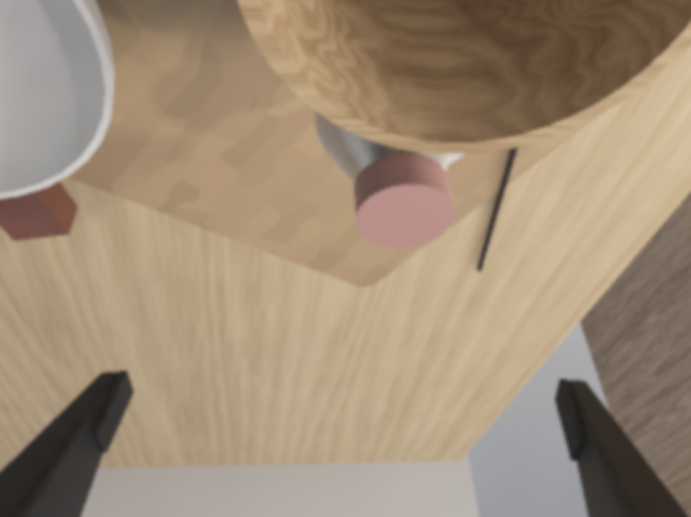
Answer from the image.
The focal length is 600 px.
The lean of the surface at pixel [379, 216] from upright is 90°.
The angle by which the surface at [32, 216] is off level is 0°.
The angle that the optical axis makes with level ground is 36°.
